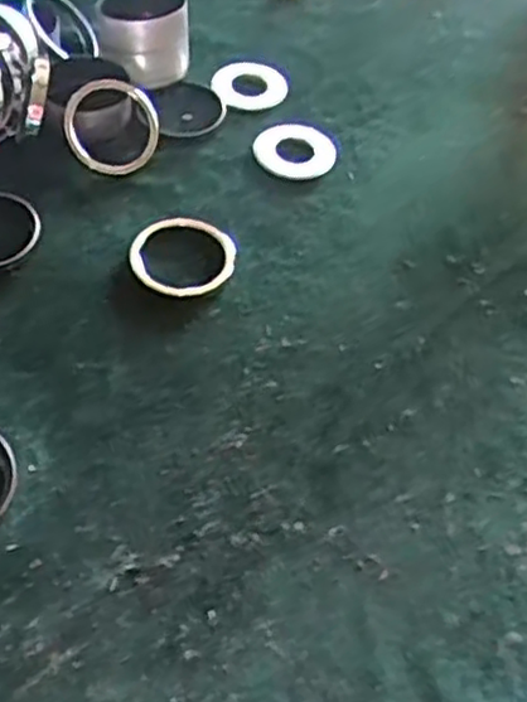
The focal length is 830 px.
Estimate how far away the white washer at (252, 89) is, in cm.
66.3
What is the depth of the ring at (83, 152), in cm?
59.2
